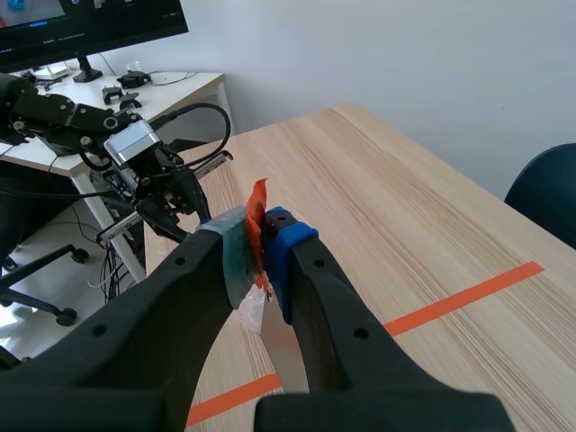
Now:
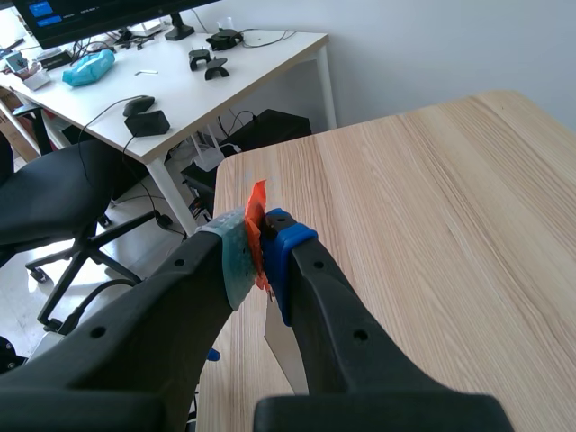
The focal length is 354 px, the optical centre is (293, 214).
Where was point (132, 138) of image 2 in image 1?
[56, 157]
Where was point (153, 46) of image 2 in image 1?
[61, 87]
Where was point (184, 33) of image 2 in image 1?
[93, 76]
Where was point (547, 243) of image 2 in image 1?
[371, 183]
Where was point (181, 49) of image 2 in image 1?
[90, 89]
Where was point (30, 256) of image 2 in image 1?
out of view
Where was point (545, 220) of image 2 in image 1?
[370, 172]
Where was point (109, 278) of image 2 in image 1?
[21, 318]
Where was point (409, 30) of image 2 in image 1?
[285, 68]
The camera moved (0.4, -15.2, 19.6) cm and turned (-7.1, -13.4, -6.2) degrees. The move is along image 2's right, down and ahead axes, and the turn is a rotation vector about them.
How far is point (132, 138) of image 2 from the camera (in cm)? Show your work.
In image 1: (56, 157)
Lens distortion: small
Corrected for the turn = (56, 157) rotated by (7.1, 13.4, 6.2) degrees = (165, 101)
Disparity in y = 101 - 138 = -37 px
Pixels from centre = 101 - 214 = -113 px
Depth = (focal length * move down - pixels from centre * move ahead) / disparity = (354 * (-15.2) - (-113) * 19.6) / (-37) = (-5380.8 - (-2214.8)) / (-37) = -3166 / (-37) = 85.6 cm
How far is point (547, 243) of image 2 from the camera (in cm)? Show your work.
In image 1: (371, 183)
Lens distortion: small
Corrected for the turn = (371, 183) rotated by (7.1, 13.4, 6.2) degrees = (473, 148)
Disparity in y = 148 - 243 = -95 px
Pixels from centre = 148 - 214 = -66 px
Depth = (focal length * move down - pixels from centre * move ahead) / disparity = (354 * (-15.2) - (-66) * 19.6) / (-95) = (-5380.8 - (-1293.6)) / (-95) = -4087.2 / (-95) = 43.0 cm
